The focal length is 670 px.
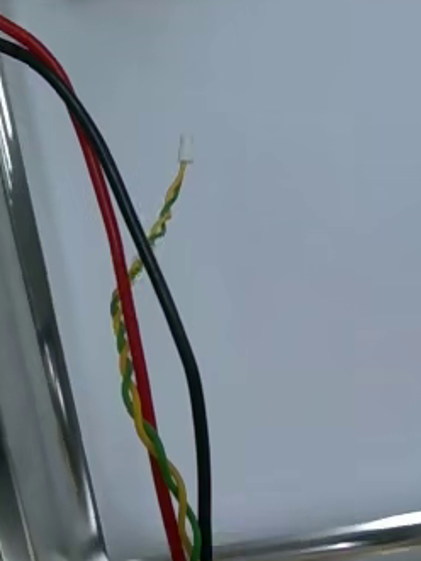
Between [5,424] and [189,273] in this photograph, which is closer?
[5,424]

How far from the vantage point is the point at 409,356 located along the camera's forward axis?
0.228 metres

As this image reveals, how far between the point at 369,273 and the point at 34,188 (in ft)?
0.377

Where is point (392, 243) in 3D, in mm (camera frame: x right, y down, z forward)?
(60, -12, 224)

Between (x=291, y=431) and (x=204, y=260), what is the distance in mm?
67

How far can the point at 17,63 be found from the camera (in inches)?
8.69

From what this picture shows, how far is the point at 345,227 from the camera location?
0.733 ft

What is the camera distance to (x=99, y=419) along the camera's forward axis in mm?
233

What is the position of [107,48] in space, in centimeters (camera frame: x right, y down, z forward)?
(-3.3, -7.4, 21.9)

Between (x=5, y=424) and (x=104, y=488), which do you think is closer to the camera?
(x=5, y=424)

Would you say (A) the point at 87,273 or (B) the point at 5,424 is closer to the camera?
(B) the point at 5,424

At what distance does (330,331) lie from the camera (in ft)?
0.745

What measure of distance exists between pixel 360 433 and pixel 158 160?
0.116 meters

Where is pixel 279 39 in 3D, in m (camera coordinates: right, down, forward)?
(0.022, -0.076, 0.218)

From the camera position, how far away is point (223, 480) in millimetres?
234

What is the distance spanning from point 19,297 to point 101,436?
0.056 m

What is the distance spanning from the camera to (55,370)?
0.752ft

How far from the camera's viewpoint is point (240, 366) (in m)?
0.229

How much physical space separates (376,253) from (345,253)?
0.40 inches

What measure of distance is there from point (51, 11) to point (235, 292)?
0.354ft

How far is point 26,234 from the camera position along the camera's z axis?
0.739 feet
